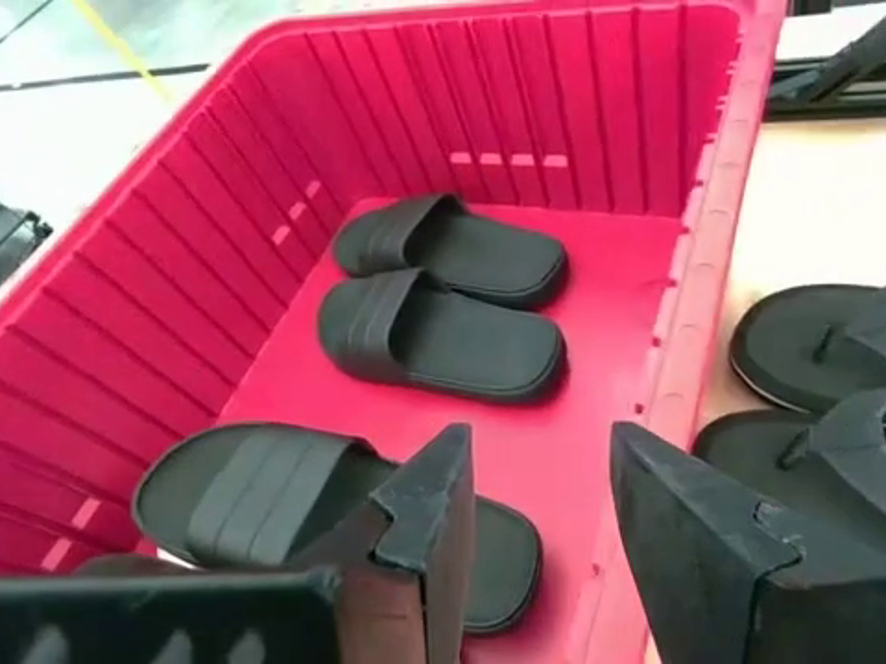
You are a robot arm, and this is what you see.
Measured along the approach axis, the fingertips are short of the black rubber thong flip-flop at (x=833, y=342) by 0.287m.
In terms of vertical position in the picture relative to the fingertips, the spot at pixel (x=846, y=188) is further up.
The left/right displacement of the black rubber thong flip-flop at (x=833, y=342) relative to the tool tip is 0.227m to the right.
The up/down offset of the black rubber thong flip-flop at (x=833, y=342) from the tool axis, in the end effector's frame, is 0.087m down.
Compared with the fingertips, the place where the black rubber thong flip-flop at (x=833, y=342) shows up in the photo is higher.
